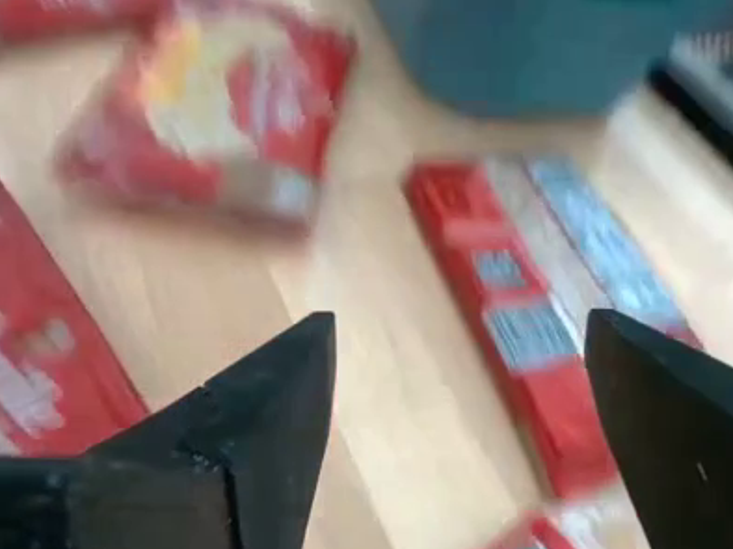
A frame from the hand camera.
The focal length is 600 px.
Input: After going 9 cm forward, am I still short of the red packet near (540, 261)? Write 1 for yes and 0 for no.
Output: 1
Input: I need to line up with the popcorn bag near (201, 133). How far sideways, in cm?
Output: 9.6 cm to the left
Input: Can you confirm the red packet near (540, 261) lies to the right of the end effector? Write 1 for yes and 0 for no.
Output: 1
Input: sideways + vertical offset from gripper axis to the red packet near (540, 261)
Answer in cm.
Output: 5.0 cm to the right; 5.0 cm down
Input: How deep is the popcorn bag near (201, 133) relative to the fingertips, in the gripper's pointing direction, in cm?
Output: 16.0 cm
